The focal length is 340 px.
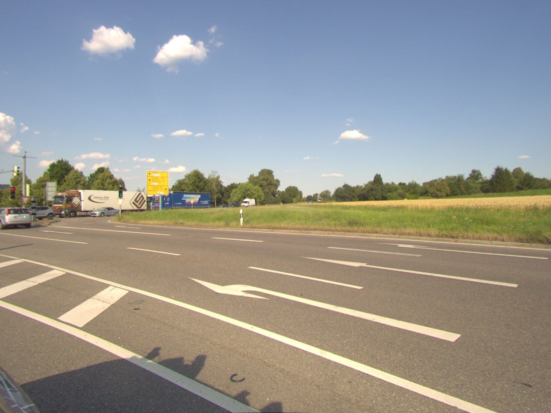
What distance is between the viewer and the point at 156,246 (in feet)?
40.8

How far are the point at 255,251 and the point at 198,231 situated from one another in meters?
10.5

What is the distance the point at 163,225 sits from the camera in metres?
24.6

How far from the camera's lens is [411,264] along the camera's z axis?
7.84 meters

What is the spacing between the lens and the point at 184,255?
10054 millimetres

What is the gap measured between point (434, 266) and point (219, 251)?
6.25 meters

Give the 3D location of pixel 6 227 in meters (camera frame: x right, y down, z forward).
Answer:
(-18.59, 1.41, 23.54)

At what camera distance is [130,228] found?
2386 centimetres

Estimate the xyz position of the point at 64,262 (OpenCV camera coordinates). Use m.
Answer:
(-5.68, 1.46, 9.20)

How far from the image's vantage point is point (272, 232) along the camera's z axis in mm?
17514

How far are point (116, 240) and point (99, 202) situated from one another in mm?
43676

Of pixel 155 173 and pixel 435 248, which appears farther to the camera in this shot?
pixel 155 173

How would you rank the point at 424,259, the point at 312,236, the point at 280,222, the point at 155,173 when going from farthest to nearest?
the point at 155,173 → the point at 280,222 → the point at 312,236 → the point at 424,259

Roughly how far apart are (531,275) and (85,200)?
183ft

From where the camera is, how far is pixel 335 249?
10638 mm

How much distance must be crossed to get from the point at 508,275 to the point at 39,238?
1896 centimetres

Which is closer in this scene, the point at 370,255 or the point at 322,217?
the point at 370,255

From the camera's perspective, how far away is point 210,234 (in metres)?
17.1

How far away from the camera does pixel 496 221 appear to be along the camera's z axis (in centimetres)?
1313

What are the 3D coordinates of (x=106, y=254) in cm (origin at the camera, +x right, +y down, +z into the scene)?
(-525, 145, 1062)

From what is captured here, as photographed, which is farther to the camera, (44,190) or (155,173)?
(44,190)

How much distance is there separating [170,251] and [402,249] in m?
7.26

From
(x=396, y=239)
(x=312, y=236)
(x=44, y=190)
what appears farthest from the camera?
(x=44, y=190)
